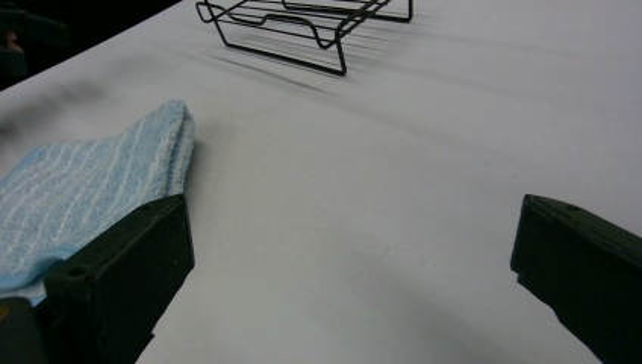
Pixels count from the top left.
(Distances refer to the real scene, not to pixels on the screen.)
- Judging from the image, how far is pixel (462, 214) from pixel (386, 241)? Reply in plain English.
- Just about 4.3 centimeters.
- Give the depth of pixel (46, 190) relative to the camera. Reply in plain English.
- Looks like 24.1 centimeters.
- Distance of pixel (308, 187) from the lens? Reply in plain English.
- 21.3 centimeters, roughly.
